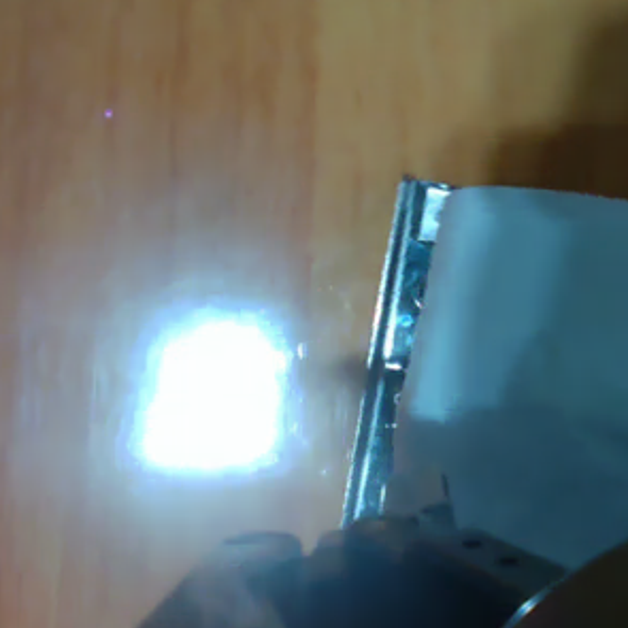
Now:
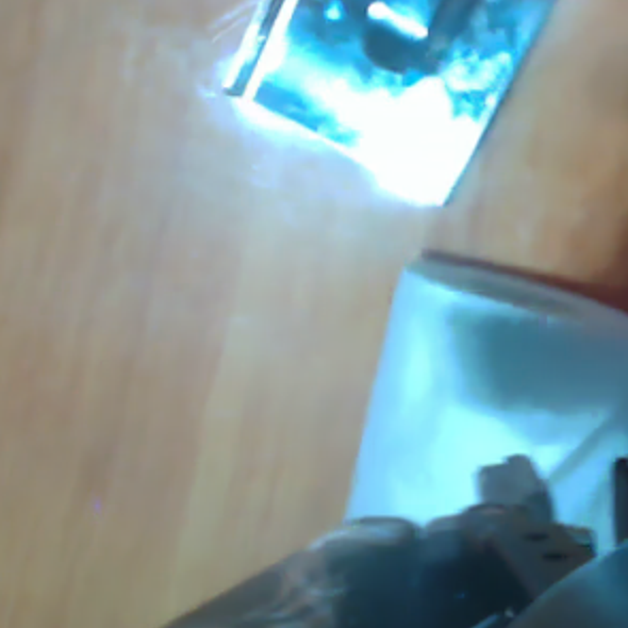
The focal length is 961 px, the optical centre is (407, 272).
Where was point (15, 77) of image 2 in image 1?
out of view
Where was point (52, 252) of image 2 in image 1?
out of view
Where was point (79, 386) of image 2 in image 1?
out of view
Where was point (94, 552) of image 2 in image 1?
out of view
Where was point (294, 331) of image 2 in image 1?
out of view
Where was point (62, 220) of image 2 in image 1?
out of view
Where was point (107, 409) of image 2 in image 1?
out of view
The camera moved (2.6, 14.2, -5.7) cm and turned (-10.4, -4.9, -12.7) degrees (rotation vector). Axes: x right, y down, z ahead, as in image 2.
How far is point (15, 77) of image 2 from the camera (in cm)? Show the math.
Match in image 1: out of view, so can't triangulate
Estimated depth ≈ 40.2 cm
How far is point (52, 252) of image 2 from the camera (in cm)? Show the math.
Match in image 1: out of view, so can't triangulate
Estimated depth ≈ 41.4 cm
